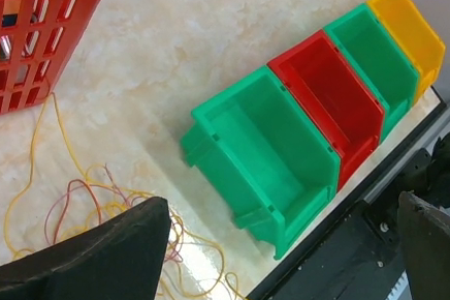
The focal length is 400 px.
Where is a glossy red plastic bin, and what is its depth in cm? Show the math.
Pixel: (313, 69)
Edges: (301, 44), (365, 157)
Apparent size = sqrt((365 - 301)**2 + (157 - 44)**2) = 130 px
Physical size ~ 17.7 cm
Depth = focal length * physical size / apparent size = 400 * 17.7 / 130 = 54.5 cm
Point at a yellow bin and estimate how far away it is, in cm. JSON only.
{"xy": [393, 7], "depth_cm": 70.0}
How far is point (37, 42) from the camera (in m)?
0.273
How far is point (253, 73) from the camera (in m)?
0.450
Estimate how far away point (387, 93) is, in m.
0.658
